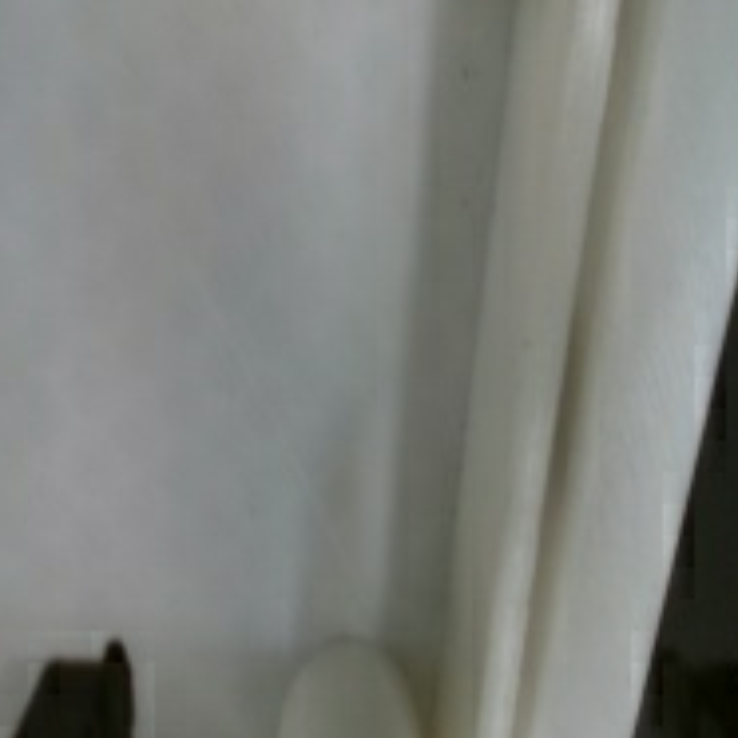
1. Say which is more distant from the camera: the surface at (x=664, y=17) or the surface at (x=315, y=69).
the surface at (x=315, y=69)
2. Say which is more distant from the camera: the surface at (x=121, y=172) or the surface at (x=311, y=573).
the surface at (x=311, y=573)
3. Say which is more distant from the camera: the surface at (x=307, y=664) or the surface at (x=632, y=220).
the surface at (x=307, y=664)
